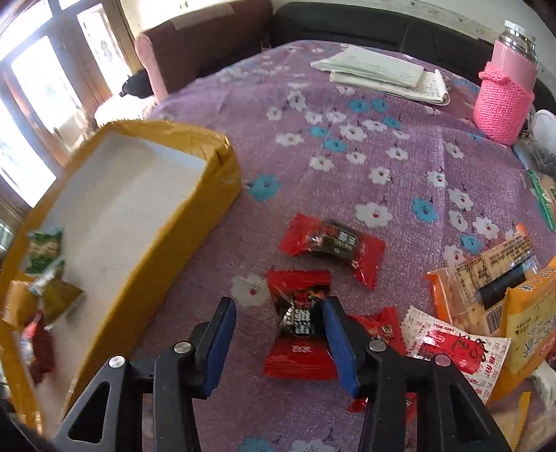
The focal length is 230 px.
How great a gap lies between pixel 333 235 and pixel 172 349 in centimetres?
10.3

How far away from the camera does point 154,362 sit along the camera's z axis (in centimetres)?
6.2

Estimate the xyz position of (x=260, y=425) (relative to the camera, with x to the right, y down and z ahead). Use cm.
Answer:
(-0.9, 10.8, 9.1)

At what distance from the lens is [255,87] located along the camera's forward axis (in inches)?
9.96

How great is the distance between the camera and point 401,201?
157 millimetres

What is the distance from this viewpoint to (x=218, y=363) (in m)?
0.072

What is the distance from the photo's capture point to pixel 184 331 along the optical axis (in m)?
0.126

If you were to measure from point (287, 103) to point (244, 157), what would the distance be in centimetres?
9.3

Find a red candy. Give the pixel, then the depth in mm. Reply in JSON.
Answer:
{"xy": [298, 316], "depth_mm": 111}

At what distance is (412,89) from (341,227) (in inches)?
10.86

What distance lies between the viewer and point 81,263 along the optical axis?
0.157 meters

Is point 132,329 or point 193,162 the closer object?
point 132,329

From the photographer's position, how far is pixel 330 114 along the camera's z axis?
0.728ft

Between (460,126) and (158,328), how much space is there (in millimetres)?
360

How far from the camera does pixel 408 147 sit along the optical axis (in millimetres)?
186

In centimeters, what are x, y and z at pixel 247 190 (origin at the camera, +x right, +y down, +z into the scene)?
(-2.4, -2.8, 18.1)

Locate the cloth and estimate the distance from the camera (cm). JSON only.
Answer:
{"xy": [347, 109], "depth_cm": 22.1}

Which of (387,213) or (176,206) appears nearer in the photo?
(387,213)

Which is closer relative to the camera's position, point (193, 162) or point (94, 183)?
point (193, 162)
